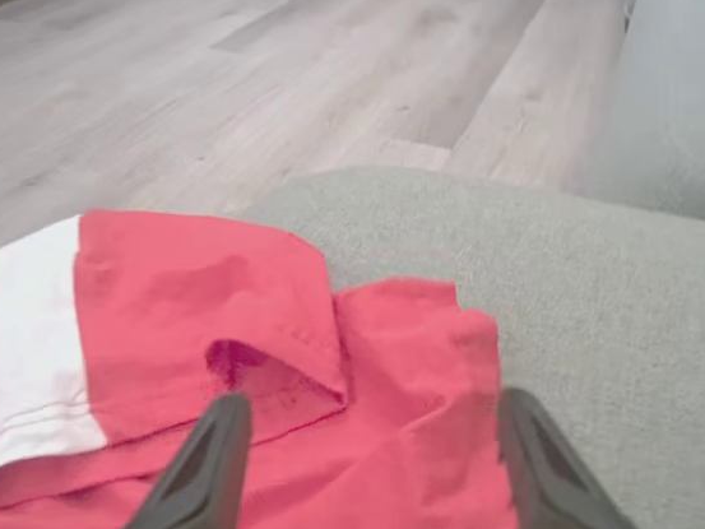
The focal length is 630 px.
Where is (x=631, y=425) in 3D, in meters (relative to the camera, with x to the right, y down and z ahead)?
(0.100, 0.057, 0.215)

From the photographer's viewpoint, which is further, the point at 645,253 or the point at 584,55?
the point at 584,55

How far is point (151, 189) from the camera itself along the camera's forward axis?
1112mm

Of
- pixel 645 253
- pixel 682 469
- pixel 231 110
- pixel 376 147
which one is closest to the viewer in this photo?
pixel 682 469

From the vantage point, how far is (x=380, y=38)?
174.5cm

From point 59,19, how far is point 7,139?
2.506ft

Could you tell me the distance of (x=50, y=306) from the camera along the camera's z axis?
24.1 cm

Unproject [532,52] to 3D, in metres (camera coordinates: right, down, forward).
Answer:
(0.463, -0.538, 1.673)

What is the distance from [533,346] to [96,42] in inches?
69.02

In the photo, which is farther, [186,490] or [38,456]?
[38,456]

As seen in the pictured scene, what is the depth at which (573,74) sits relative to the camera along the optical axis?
61.35 inches

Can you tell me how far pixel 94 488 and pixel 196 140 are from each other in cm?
112.9

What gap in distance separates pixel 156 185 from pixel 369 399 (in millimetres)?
985

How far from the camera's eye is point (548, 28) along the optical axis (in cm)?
182.8

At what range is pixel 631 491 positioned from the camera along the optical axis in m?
0.191

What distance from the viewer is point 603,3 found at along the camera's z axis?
2066 mm

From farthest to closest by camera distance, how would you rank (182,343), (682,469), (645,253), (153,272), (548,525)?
1. (645,253)
2. (153,272)
3. (182,343)
4. (682,469)
5. (548,525)

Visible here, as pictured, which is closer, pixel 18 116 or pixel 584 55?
pixel 18 116

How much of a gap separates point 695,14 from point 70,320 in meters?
0.780

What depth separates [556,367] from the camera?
0.240m

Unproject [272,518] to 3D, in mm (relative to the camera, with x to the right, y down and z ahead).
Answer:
(-24, 76, 180)

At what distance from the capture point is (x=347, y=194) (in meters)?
0.387

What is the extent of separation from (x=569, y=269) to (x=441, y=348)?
4.79 inches
